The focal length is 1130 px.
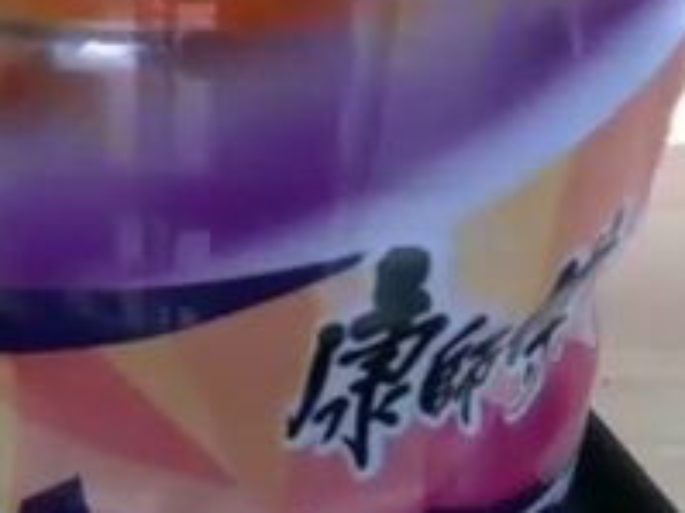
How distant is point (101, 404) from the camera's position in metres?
0.068

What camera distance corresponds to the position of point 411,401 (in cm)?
7.2

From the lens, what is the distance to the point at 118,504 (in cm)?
7.1

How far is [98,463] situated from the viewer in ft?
0.230
